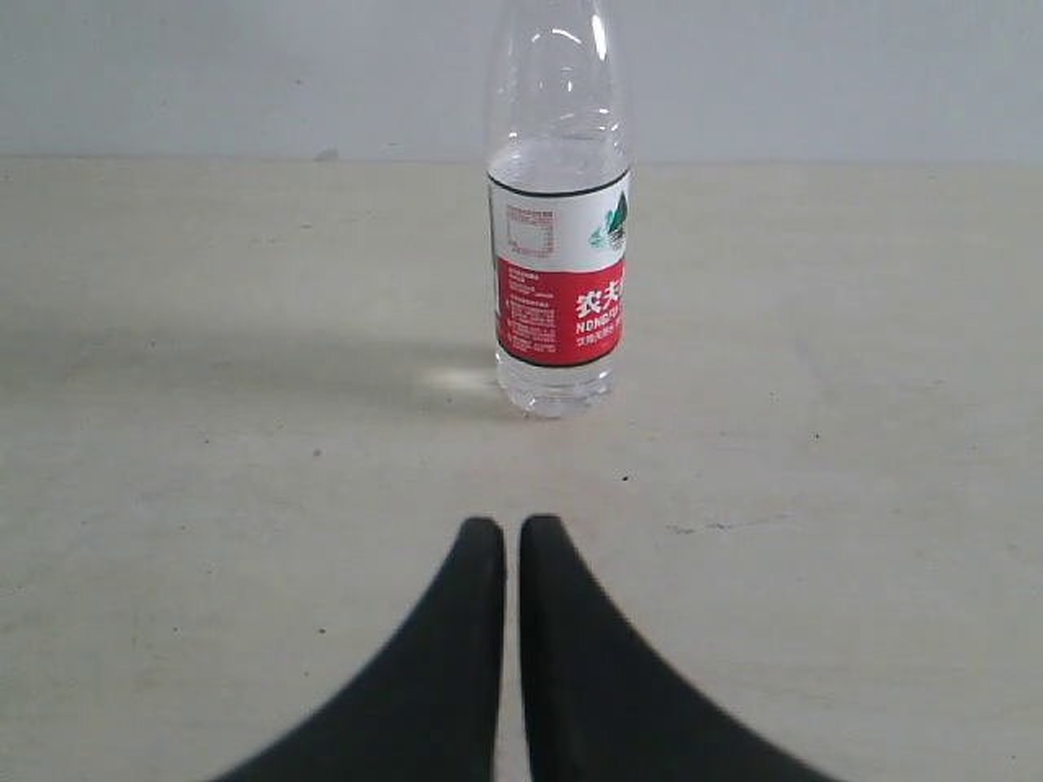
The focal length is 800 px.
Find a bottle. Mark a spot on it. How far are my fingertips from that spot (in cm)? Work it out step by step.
Where the fingertips would meet: at (514, 569), depth ≈ 12.0 cm
Bottle: at (556, 123), depth ≈ 33.5 cm
Ahead = object depth - fingertip depth = 33.5 - 12.0 = 21.5 cm
Right of the fingertips ≈ 1.6 cm
Down from the fingertips ≈ -12.9 cm
Total distance = √(ahead² + right² + down²) = √(21.5² + 1.6² + (-12.9)²) = 25.1 cm
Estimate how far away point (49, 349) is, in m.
0.474
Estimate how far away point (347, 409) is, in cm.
42.3
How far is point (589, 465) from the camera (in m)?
0.386
